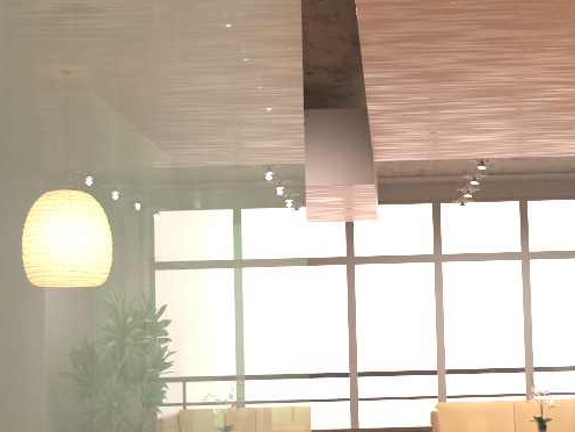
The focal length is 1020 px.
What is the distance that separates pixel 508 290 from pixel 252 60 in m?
11.1

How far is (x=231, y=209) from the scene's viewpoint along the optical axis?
0.74 m

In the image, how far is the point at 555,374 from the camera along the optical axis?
452 inches

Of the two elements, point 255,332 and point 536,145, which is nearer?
point 255,332

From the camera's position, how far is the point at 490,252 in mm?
11741

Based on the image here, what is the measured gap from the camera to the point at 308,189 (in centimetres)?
775

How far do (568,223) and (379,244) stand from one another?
2.22 m

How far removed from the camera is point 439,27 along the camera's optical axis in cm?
444

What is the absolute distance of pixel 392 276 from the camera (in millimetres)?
11838

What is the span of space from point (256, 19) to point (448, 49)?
3951mm

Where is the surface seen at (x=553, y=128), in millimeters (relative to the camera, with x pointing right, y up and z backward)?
(1703, 564, -6475)

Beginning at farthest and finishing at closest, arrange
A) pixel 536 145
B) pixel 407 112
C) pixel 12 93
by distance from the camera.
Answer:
pixel 536 145, pixel 407 112, pixel 12 93

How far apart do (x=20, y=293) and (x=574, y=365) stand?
38.7 feet

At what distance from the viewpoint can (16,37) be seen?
13.0 inches

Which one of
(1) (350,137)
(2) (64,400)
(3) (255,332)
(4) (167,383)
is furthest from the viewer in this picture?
(1) (350,137)

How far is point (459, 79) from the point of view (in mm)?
5289

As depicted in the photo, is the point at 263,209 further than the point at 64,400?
Yes

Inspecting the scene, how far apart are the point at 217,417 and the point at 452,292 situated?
37.0 ft

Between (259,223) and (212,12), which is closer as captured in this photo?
(212,12)

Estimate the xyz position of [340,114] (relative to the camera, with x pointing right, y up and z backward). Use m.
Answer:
(0.40, 0.75, -7.64)

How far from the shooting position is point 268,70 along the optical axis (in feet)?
3.30

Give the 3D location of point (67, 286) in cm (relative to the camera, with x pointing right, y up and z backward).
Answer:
(-8, -2, -37)

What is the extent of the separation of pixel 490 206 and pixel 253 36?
11.2 metres
